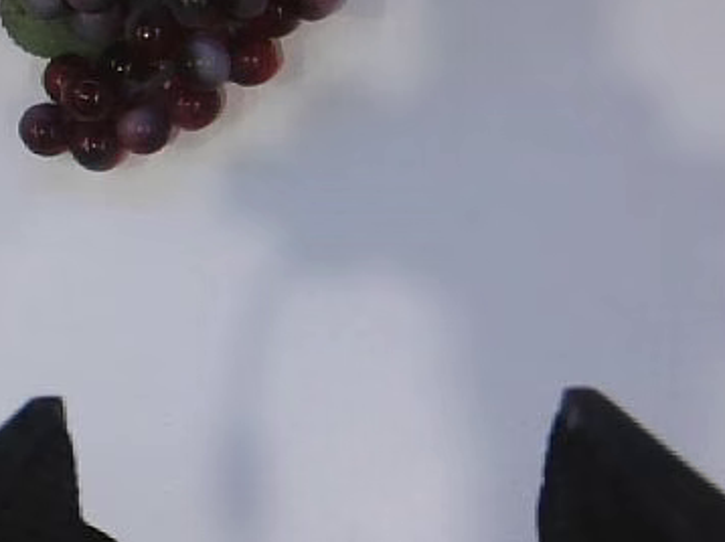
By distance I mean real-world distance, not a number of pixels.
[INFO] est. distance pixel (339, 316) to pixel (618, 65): 125 millimetres
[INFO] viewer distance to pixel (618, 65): 331 millimetres
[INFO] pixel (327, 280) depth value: 337 millimetres
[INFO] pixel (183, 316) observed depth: 341 millimetres
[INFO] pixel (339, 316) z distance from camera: 337 millimetres
